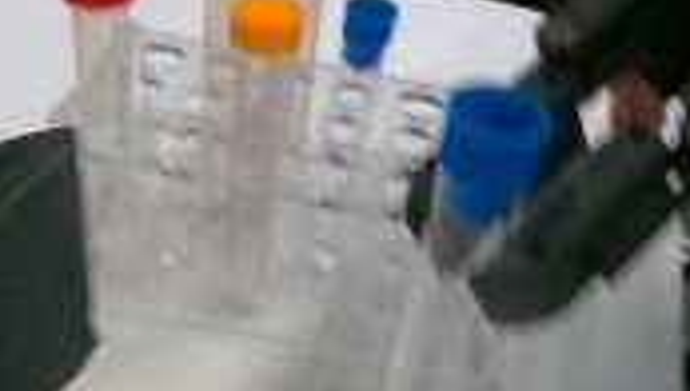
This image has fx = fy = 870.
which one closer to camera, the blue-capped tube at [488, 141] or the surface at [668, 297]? blue-capped tube at [488, 141]
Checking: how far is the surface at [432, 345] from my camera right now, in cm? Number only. 16.4
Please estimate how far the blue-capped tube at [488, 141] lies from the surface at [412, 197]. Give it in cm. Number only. 3.0
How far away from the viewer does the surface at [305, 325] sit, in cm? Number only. 29.8
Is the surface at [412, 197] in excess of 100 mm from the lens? yes
